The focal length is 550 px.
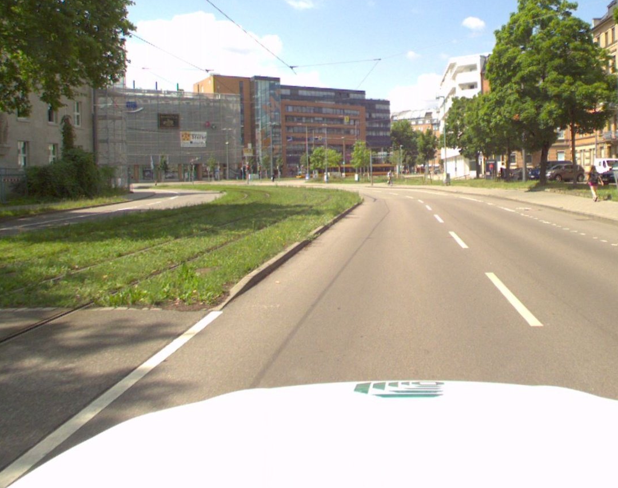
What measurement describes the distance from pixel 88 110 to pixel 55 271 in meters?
42.9

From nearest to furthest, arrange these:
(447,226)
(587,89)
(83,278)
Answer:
(83,278) → (447,226) → (587,89)

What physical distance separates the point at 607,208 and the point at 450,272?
1237 cm

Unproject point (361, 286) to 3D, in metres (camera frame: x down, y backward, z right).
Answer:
(0.54, -7.48, 0.74)

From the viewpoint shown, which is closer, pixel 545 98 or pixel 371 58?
pixel 371 58

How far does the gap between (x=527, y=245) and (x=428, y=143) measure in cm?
5054

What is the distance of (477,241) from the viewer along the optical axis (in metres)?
11.7

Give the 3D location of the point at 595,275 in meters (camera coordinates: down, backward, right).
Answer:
(0.47, -7.65, 4.18)

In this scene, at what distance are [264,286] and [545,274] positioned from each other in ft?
13.2

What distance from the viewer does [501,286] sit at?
23.3 feet

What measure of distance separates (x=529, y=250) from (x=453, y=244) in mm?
1561

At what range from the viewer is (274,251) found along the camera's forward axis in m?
10.1

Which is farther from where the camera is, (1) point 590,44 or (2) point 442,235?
(1) point 590,44

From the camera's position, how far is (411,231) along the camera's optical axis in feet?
45.6

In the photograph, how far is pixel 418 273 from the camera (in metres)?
8.19

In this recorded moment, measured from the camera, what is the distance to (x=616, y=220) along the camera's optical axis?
1517 cm

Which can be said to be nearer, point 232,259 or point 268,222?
point 232,259

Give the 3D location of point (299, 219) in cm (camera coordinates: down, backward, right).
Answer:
(-70, -1570, -15)

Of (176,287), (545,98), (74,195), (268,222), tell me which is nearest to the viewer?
(176,287)

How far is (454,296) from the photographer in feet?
21.7

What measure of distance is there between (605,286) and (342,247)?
17.0 ft

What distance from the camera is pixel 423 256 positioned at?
965 centimetres

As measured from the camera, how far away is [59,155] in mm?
44638
